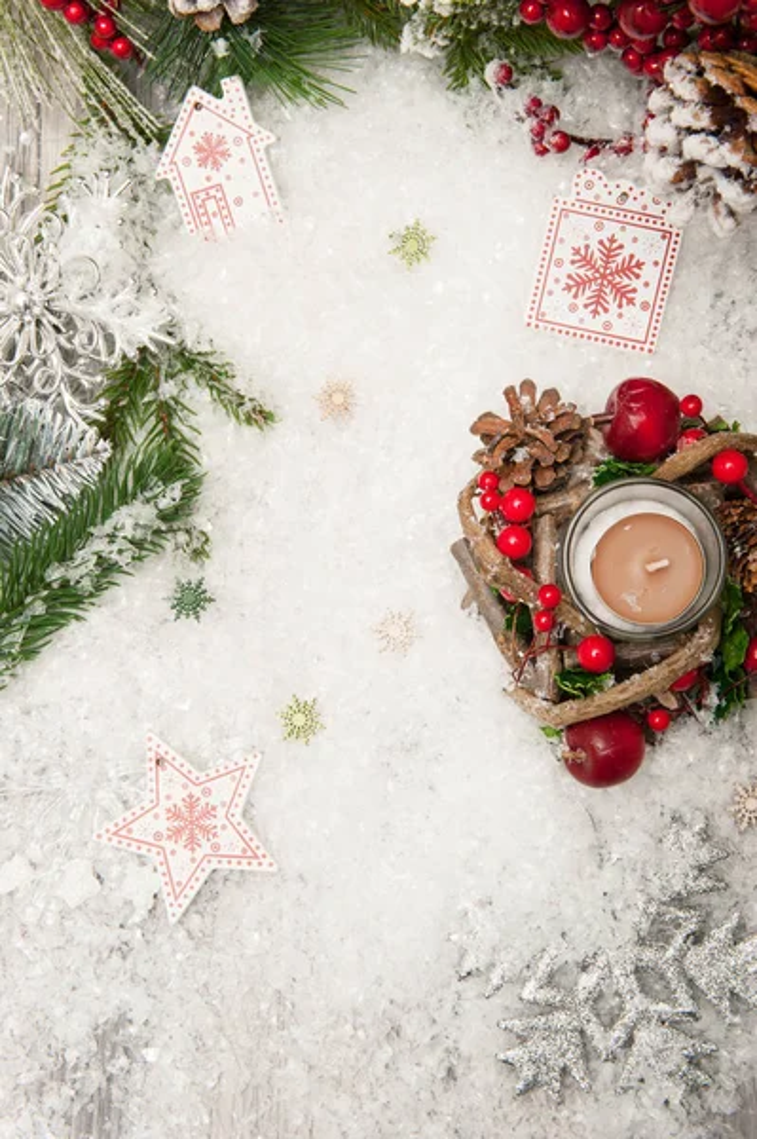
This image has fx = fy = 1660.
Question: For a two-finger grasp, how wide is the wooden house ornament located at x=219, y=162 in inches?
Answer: 1.7 in

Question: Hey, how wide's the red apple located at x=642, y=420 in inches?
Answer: 1.1 in

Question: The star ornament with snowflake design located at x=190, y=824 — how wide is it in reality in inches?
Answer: 2.3 in

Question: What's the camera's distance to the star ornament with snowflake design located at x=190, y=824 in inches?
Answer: 25.2 in

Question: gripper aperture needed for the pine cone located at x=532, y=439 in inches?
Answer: 1.7 in

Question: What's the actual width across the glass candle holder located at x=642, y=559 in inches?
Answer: 2.2 in

